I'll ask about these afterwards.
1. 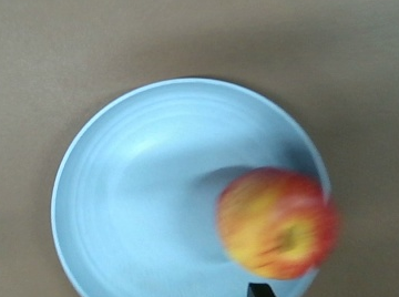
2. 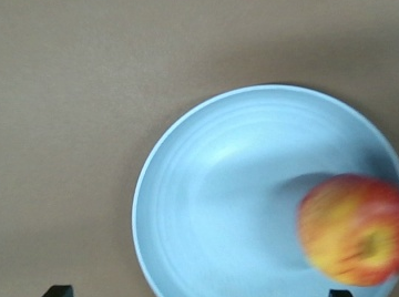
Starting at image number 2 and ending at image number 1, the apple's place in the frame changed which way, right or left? left
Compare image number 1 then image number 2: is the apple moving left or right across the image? right
